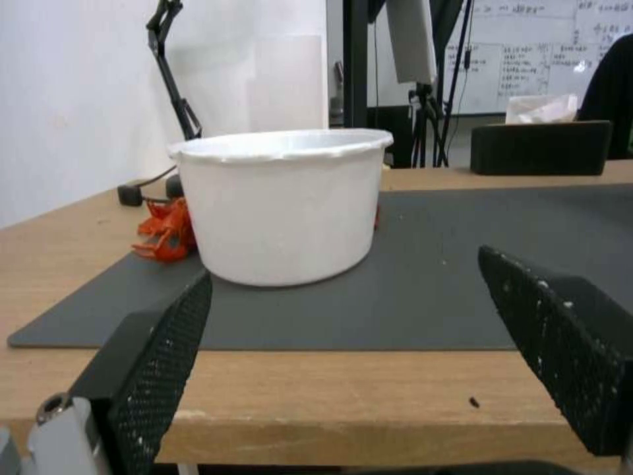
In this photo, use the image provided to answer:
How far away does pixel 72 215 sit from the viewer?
0.537m

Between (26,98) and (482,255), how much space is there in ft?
3.382

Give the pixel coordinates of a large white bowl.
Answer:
[283, 204]

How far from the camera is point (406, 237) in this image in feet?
1.231

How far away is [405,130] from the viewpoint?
8.528ft

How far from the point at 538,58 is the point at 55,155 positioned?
2872 mm

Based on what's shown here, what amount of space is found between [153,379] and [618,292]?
0.329 m

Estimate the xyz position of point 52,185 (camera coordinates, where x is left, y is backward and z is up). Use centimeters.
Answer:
(67.8, -81.6, 10.7)

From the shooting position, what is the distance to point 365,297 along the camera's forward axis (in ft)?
0.865

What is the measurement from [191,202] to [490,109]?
268.7 cm

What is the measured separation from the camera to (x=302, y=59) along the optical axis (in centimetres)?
69.3

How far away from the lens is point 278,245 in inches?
10.45

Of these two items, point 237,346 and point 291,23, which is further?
point 291,23

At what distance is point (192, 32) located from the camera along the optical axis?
0.732 metres

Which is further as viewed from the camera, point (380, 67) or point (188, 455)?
point (380, 67)

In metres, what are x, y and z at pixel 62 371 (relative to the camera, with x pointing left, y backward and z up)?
(0.164, -0.206, -0.064)

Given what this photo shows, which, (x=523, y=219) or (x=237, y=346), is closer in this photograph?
(x=237, y=346)

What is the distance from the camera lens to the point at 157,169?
31.64 inches
